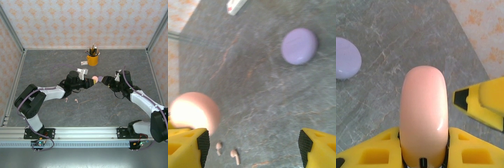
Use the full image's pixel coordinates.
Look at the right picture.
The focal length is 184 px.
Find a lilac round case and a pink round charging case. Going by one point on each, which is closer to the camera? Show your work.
Lilac round case: pixel (338, 57), depth ≈ 19.7 cm
Pink round charging case: pixel (423, 115), depth ≈ 6.8 cm
Compare the depths: 6.8 < 19.7
Closer: pink round charging case
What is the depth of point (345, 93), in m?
0.208
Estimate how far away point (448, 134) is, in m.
0.080
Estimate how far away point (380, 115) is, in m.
0.231
